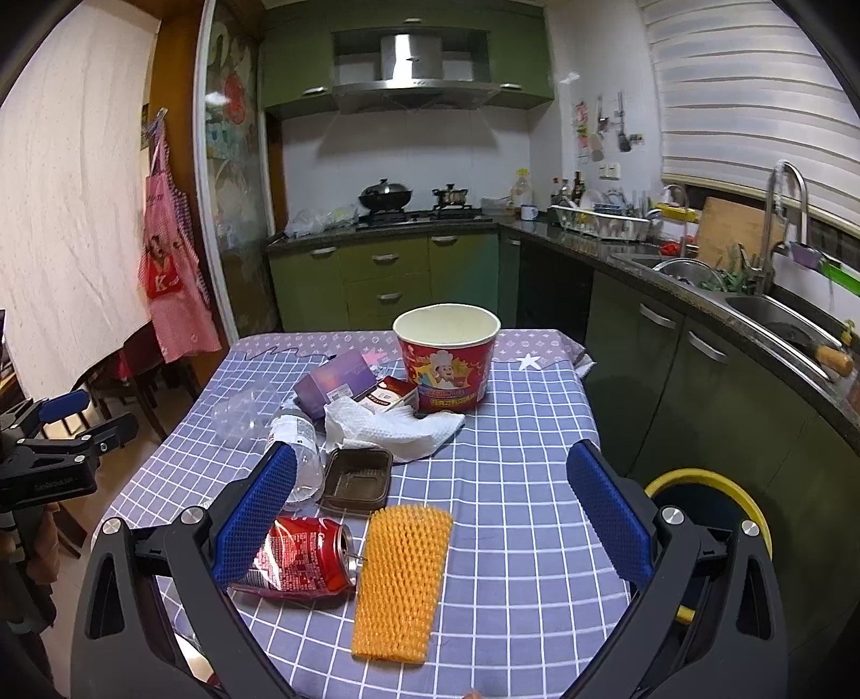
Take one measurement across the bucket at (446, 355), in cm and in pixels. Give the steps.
Actual size ≈ 10.6 cm
Edge pixels: (403, 357), (492, 357)
Size in pixels = 492 - 403 = 89 px
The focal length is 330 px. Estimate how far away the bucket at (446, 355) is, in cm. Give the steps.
Depth = focal length × actual size / size in pixels = 330 × 10.6 / 89 = 39.3 cm
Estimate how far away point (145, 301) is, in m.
0.913
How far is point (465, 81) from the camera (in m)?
1.351
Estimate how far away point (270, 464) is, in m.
0.092
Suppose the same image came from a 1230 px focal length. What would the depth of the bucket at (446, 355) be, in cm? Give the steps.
Depth = focal length × actual size / size in pixels = 1230 × 10.6 / 89 = 146.5 cm
